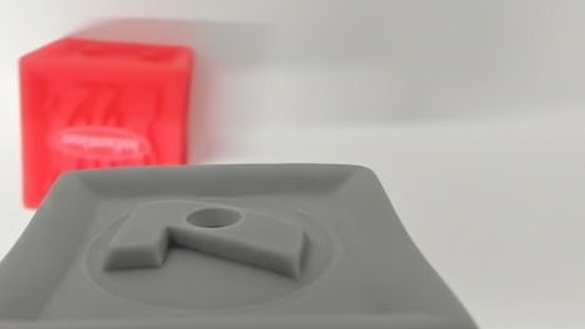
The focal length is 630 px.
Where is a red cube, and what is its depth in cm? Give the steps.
Pixel: (102, 103)
Opposite edges: (21, 123), (186, 118)
Apparent span = √((186 - 21)² + (123 - 118)²) = 165 px
Actual span ≈ 5.5 cm
Distance = focal length · actual span / apparent span = 630 · 5.5 / 165 = 21.0 cm
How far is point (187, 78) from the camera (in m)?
0.223
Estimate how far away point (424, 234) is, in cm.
27.9
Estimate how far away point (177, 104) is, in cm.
21.2
